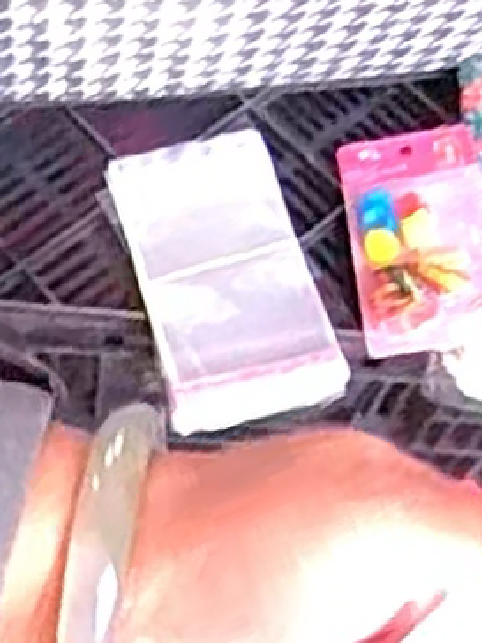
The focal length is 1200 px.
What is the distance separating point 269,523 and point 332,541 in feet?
0.045

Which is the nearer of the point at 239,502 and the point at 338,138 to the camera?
the point at 239,502

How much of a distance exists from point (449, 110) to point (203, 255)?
20.1cm

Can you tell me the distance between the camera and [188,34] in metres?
0.651

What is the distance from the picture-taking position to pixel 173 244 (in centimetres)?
69.4

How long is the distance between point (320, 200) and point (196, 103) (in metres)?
0.097

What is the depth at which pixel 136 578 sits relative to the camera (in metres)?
0.274

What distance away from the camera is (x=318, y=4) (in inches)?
25.39

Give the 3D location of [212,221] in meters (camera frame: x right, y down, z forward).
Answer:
(-0.016, -0.058, 0.701)

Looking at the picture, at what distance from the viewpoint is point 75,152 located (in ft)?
2.367

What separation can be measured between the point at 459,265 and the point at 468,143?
0.087 metres

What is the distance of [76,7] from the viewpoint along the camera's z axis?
2.021 ft

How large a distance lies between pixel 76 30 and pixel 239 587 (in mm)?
433

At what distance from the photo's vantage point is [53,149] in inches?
28.37

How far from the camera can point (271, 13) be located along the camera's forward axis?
647 millimetres

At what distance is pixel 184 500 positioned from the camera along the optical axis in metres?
0.276

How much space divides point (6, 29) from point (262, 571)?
0.437 meters

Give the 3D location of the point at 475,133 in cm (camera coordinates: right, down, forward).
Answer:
(14.1, -11.3, 72.5)

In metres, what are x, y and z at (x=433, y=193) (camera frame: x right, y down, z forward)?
(0.112, -0.075, 0.705)

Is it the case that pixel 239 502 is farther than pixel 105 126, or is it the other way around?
pixel 105 126

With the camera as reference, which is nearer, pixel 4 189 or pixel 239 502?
pixel 239 502
